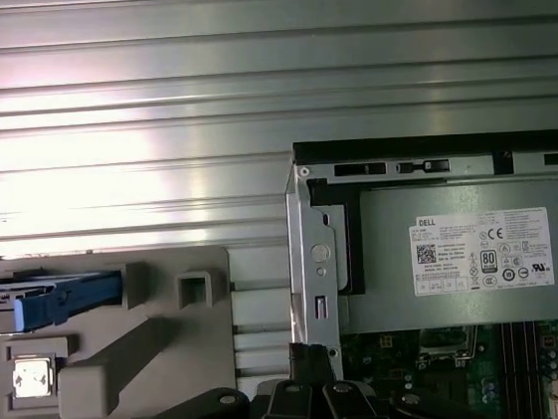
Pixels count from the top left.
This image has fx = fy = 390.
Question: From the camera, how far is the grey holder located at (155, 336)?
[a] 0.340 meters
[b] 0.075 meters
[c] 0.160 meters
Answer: a

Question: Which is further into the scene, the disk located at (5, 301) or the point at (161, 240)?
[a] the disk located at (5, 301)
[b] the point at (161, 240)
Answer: b

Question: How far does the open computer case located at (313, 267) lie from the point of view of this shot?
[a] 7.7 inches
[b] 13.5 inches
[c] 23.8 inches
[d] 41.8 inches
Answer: a

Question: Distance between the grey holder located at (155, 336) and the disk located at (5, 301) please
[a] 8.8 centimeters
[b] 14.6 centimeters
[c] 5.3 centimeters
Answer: b

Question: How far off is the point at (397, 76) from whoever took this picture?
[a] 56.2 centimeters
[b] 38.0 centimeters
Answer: b

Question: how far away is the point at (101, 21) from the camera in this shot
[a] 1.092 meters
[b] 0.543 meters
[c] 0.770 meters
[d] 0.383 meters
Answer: d

